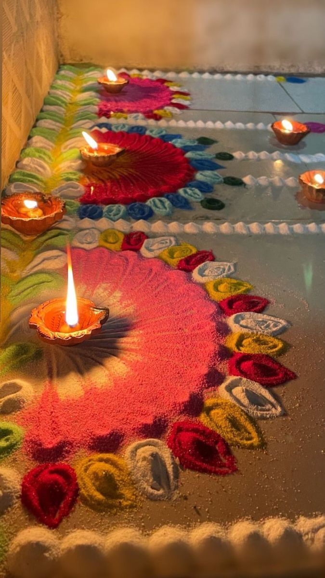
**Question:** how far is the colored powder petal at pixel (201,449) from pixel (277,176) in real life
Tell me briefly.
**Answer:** 549mm or so.

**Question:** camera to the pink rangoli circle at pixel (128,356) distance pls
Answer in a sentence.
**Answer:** That's 759mm.

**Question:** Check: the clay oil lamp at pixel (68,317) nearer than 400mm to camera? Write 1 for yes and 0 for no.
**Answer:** 0

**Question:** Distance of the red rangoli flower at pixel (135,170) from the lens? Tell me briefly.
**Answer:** Roughly 1118mm.

